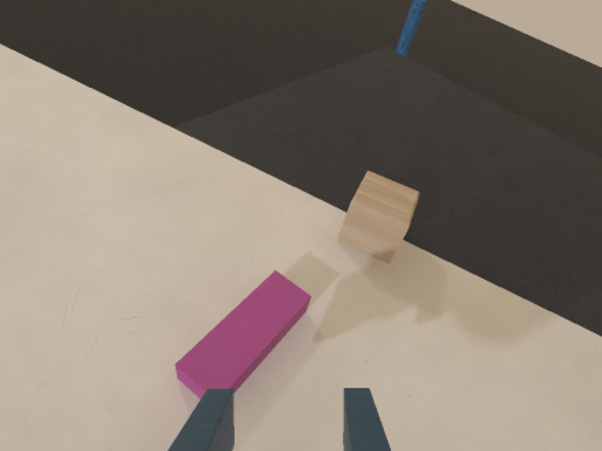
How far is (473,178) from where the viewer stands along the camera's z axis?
33.1 centimetres

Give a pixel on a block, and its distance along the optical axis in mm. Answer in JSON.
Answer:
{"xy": [243, 336], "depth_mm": 184}

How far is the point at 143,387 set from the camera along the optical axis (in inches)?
6.98

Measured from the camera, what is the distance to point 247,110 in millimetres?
341

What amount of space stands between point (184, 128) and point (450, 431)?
27.0cm

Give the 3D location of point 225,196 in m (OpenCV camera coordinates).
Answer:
(-0.051, -0.020, 0.265)

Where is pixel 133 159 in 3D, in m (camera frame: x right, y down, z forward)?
(-0.115, -0.046, 0.275)

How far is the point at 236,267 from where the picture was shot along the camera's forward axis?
0.228 metres

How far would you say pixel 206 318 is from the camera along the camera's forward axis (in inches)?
8.03

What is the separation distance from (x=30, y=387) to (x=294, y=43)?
272.7 centimetres

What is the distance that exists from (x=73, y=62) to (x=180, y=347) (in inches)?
87.71

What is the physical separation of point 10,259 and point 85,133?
112 mm

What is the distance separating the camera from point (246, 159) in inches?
11.63

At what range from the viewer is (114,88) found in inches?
73.58

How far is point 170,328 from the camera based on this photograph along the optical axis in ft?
0.648
